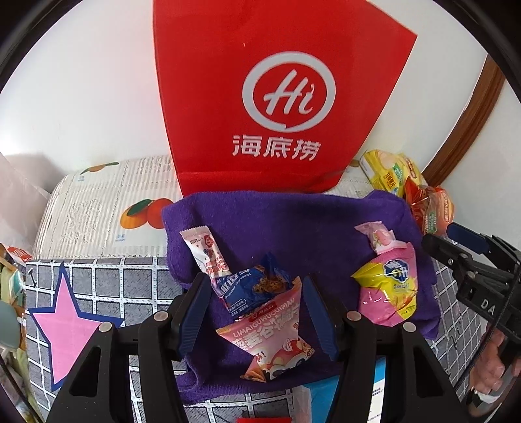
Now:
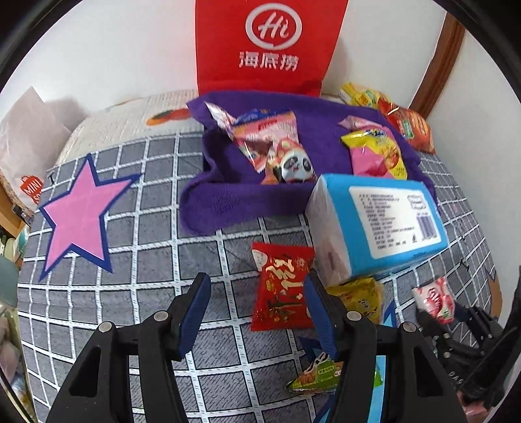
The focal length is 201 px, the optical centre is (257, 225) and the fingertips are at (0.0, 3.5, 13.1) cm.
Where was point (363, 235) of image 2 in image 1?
out of view
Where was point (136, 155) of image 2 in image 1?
[112, 288]
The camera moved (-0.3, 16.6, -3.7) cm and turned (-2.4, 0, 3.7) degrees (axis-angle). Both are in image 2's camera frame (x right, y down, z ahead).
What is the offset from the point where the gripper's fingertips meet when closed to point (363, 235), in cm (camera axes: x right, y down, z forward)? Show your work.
Match in image 1: out of view, so can't triangulate
Depth by eye ≈ 13.3 cm
Right of the camera ≈ 7.9 cm
Down from the camera ≈ 0.7 cm
Offset = (right, down, depth) − fingertips = (7.9, 0.7, 13.3) − (0.0, 3.5, 13.1) = (7.9, -2.8, 0.2) cm
Is that point where the fingertips would close? no
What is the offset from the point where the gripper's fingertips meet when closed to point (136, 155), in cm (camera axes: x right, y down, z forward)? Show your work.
Match in image 1: (112, 288)
Lens distortion: too large to triangulate
Depth by eye ≈ 21.6 cm
Right of the camera ≈ -15.7 cm
Down from the camera ≈ -9.3 cm
Offset = (right, down, depth) − fingertips = (-15.7, -9.3, 21.6) − (0.0, 3.5, 13.1) = (-15.7, -12.8, 8.5) cm
Is that point where the fingertips would close? no
